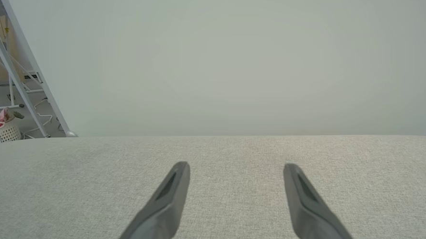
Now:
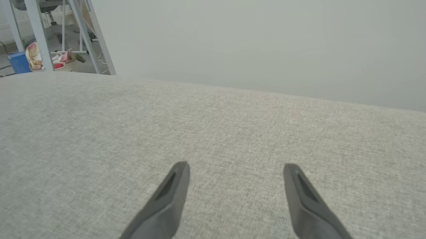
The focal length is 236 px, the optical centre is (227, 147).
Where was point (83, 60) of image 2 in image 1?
[22, 116]
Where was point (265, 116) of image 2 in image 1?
[190, 153]
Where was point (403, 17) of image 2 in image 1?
[267, 79]
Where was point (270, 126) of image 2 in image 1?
[192, 159]
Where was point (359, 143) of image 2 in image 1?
[233, 160]
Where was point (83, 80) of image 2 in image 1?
[63, 145]
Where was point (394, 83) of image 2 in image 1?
[273, 116]
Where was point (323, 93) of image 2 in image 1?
[234, 127]
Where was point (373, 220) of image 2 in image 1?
[230, 190]
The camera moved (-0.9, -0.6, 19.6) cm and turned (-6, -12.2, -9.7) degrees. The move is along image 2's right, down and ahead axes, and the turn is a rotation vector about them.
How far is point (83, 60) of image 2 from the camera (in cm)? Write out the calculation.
Same point in image 1: (22, 116)
Lens distortion: too large to triangulate
Depth ≈ 138.8 cm
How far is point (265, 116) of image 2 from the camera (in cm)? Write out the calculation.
Same point in image 1: (190, 153)
Lens distortion: small
Corrected for the turn = (190, 153) rotated by (6, 12.2, 9.7) degrees = (242, 126)
Disparity in x = 242 - 265 = -23 px
Pixels from centre = 242 - 227 = 15 px
Depth = (focal length · move right - pixels from centre · move ahead) / disparity = (236 · (-0.9) - 15 · 19.6) / (-23) = (-212.4 - 294) / (-23) = -506.4 / (-23) = 22.0 cm
